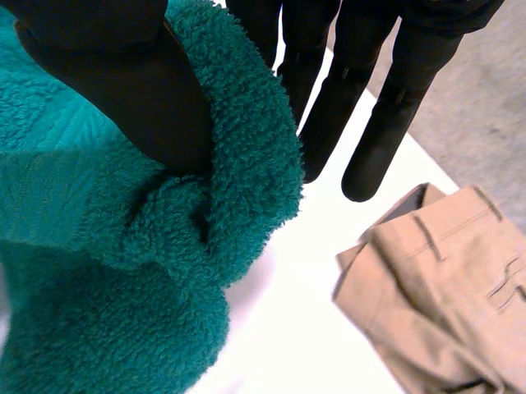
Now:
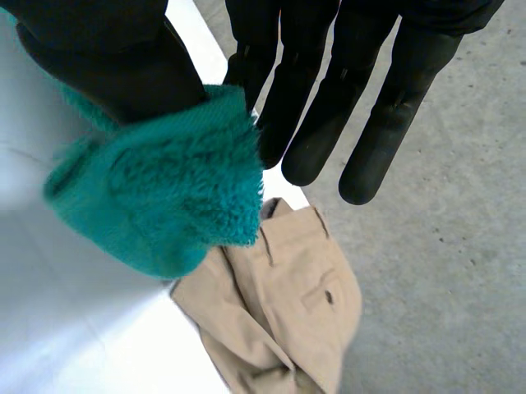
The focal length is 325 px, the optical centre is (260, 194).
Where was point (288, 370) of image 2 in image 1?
[491, 386]
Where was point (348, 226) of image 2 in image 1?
[517, 203]
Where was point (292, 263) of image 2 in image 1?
[464, 255]
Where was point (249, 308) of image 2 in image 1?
[422, 311]
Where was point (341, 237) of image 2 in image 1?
[509, 218]
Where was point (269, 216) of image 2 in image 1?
[420, 205]
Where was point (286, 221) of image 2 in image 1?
[444, 207]
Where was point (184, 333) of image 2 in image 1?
[355, 342]
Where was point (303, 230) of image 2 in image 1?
[467, 215]
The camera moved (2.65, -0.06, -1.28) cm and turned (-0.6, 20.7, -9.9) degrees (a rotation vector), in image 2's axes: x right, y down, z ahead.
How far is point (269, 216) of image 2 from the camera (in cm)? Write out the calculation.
In image 1: (420, 205)
Lens distortion: small
With the camera's turn undone = (420, 205) rotated by (0.6, -20.7, 9.9) degrees = (288, 216)
Disparity in x = 288 - 269 = 19 px
Pixels from centre = 288 - 260 = 28 px
Depth = (focal length · move right - pixels from centre · move ahead) / disparity = (325 · 2.65 - 28 · (-1.28)) / 19 = (861.25 - (-35.84)) / 19 = 897.09 / 19 = 47.2 cm
